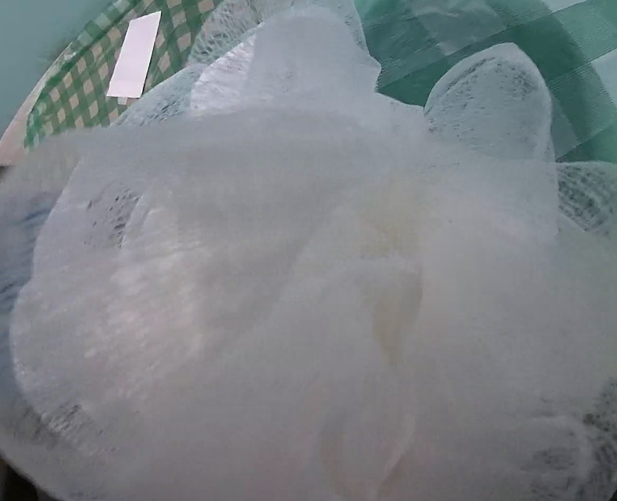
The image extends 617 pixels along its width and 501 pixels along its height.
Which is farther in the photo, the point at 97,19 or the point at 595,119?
the point at 97,19

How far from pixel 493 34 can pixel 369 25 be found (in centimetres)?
5.6

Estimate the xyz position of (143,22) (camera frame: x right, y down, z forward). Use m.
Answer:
(-0.365, -0.467, 0.495)

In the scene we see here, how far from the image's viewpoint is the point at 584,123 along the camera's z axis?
0.096 meters

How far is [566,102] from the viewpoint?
98 mm

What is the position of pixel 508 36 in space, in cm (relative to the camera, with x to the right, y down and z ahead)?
(8.7, -9.4, 10.0)

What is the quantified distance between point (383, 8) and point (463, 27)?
1.44 inches

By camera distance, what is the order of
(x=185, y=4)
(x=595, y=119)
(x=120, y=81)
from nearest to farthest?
(x=595, y=119)
(x=185, y=4)
(x=120, y=81)

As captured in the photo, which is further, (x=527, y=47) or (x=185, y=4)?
(x=185, y=4)

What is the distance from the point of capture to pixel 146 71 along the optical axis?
51.6cm

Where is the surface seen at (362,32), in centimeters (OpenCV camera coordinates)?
(2.1, -9.3, 11.5)

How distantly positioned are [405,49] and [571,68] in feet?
0.269

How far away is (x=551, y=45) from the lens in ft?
0.310

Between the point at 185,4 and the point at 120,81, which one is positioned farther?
the point at 120,81

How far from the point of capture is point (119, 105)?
552 millimetres

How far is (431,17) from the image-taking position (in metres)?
0.107

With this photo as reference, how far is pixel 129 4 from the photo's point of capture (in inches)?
18.86

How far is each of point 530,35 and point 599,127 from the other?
0.054 metres

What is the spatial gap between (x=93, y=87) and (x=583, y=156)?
2.781ft

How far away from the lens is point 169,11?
0.474 meters

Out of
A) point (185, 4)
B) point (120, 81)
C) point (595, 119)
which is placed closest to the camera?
point (595, 119)

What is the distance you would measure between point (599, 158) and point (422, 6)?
0.350 ft

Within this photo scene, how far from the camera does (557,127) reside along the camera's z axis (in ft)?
0.331
